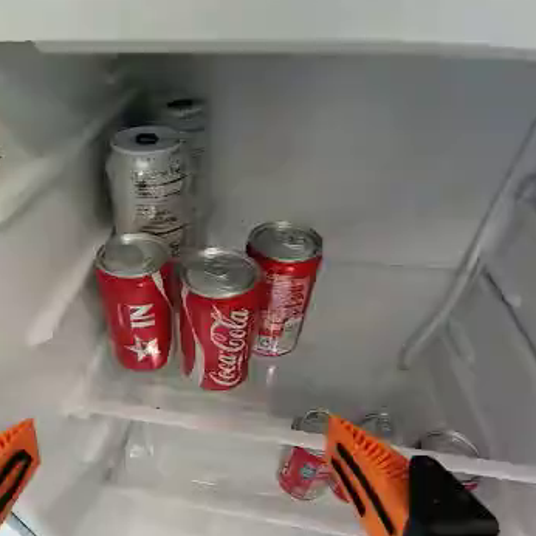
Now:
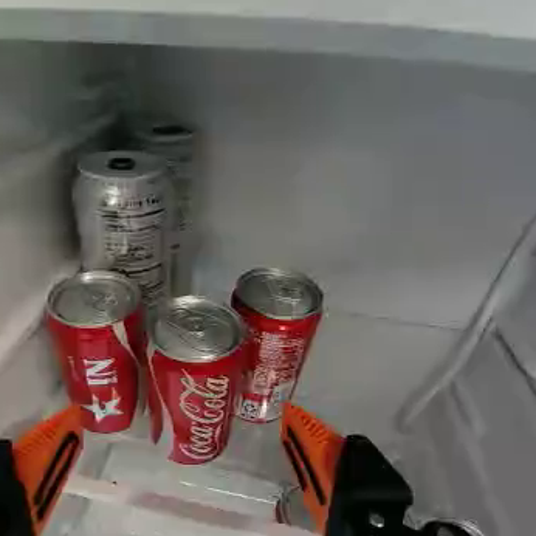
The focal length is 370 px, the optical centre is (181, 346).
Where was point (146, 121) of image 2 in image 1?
[161, 97]
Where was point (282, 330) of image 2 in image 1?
[290, 271]
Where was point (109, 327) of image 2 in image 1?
[148, 276]
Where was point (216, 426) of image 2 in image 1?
[238, 355]
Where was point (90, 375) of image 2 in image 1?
[133, 319]
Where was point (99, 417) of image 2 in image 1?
[141, 356]
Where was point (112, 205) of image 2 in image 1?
[141, 175]
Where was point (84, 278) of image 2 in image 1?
[123, 239]
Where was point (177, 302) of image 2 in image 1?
[203, 254]
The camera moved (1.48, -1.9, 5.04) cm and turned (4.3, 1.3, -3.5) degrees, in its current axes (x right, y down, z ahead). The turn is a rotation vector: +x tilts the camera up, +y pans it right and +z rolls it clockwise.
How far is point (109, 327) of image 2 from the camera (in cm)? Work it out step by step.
In image 1: (148, 276)
Lens distortion: small
Without the rotation = (148, 276) rotated by (-4.3, -1.3, 3.5) degrees = (143, 302)
Disparity in x = 143 − 109 = 34 px
Pixels from centre = 143 − 181 = -38 px
Depth = (focal length × move right − pixels from centre × move ahead) / disparity = (370 × 1.48 − (-38) × 5.04) / 34 = (547.6 − (-191.52)) / 34 = 739.12 / 34 = 21.7 cm
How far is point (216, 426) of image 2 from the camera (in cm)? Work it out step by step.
In image 1: (238, 355)
Lens distortion: small
Without the rotation = (238, 355) rotated by (-4.3, -1.3, 3.5) degrees = (228, 386)
Disparity in y = 386 − 426 = -40 px
Pixels from centre = 386 − 346 = 40 px
Depth = (focal length × move down − pixels from centre × move ahead) / disparity = (370 × (-1.9) − 40 × 5.04) / (-40) = (-703 − 201.6) / (-40) = -904.6 / (-40) = 22.6 cm
